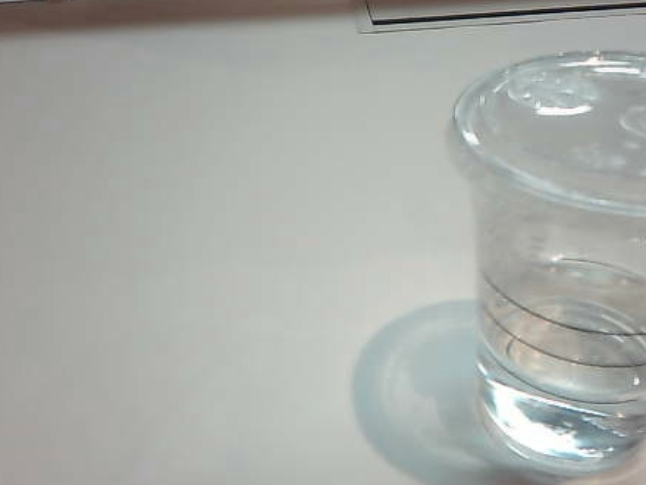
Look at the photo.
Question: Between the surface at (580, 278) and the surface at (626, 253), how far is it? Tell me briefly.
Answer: About 0.015 m, straight-line.

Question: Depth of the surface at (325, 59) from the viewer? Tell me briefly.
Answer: Its depth is about 0.561 m.

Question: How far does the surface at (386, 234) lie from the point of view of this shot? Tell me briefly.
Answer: Approximately 0.355 m.

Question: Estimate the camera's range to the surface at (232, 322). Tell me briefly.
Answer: Somewhere near 0.310 m.

